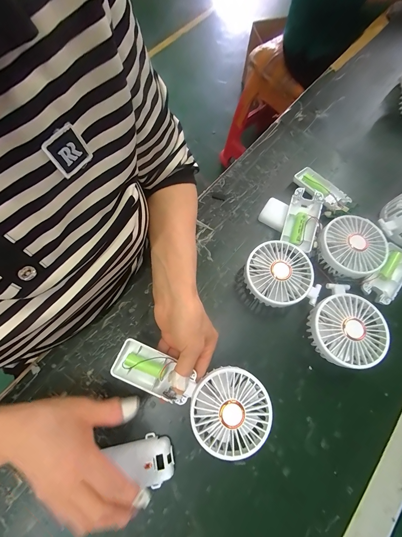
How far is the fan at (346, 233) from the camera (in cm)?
35.2
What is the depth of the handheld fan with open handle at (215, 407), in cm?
26.8
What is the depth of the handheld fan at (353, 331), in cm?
30.0
